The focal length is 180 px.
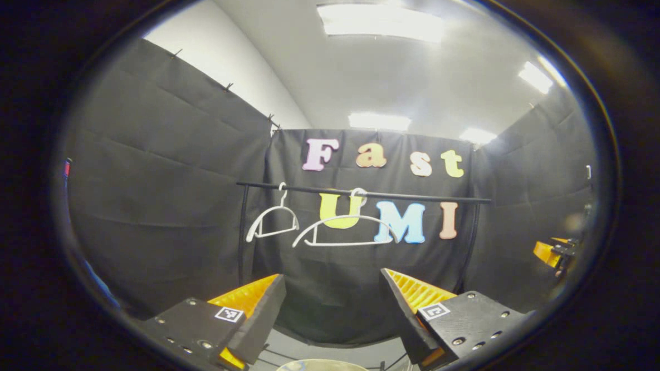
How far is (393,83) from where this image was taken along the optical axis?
77.13 inches

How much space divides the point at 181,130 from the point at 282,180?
2.847 ft

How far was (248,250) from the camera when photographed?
3.798ft

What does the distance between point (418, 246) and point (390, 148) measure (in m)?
0.882

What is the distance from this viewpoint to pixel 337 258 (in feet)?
3.521

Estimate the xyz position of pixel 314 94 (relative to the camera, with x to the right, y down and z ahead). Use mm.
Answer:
(-224, -1601, 2426)

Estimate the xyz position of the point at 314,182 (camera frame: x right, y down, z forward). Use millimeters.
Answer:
(-119, -29, 1351)

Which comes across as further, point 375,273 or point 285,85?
point 285,85

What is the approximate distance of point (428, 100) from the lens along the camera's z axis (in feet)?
6.826

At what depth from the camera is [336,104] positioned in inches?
103.24

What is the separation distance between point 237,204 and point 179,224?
1.655 ft

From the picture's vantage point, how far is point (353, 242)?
1.115 m

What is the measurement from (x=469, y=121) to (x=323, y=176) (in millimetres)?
2742

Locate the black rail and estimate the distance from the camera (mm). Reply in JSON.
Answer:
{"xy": [366, 194], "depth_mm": 557}

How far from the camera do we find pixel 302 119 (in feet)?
8.771

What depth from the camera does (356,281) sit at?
0.997 meters

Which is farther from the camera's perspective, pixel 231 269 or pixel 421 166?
pixel 421 166

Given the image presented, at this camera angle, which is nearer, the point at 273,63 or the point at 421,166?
the point at 421,166
